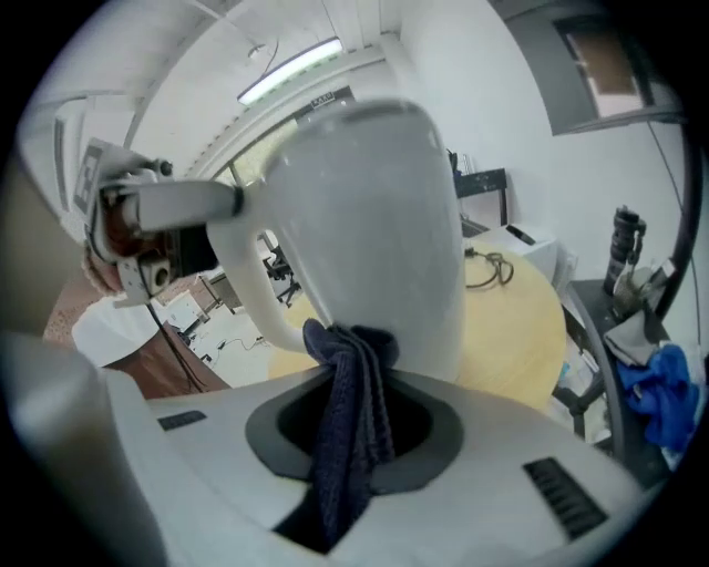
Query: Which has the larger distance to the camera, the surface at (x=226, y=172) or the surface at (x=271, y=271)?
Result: the surface at (x=226, y=172)
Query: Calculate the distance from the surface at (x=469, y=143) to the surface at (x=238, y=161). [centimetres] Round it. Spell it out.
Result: three hundred fifty-six centimetres
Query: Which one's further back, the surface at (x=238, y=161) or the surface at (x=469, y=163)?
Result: the surface at (x=238, y=161)
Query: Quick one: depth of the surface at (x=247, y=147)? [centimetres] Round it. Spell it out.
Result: two hundred nineteen centimetres
